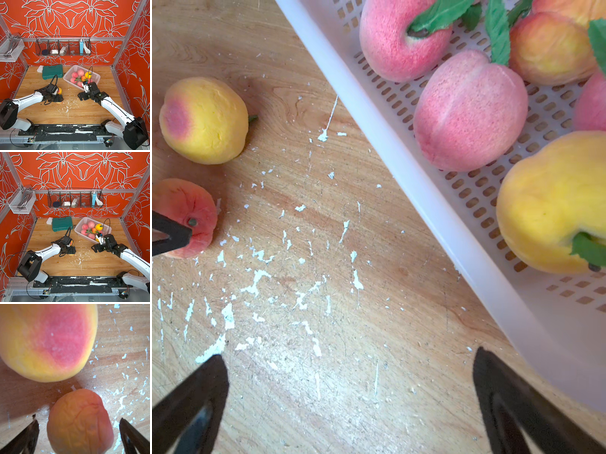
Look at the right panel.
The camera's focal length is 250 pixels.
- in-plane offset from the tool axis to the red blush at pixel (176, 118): 16.0cm left and 6.3cm up
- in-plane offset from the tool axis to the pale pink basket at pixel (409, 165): 2.8cm right and 5.4cm up
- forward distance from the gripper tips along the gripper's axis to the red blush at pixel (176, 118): 18.0cm
